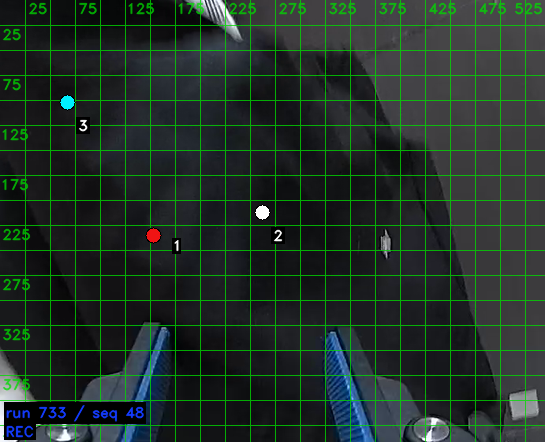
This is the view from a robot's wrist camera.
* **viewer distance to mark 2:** 15.8 cm.
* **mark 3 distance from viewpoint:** 12.8 cm.
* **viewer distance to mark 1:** 13.8 cm.
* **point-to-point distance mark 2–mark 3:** 7.1 cm.
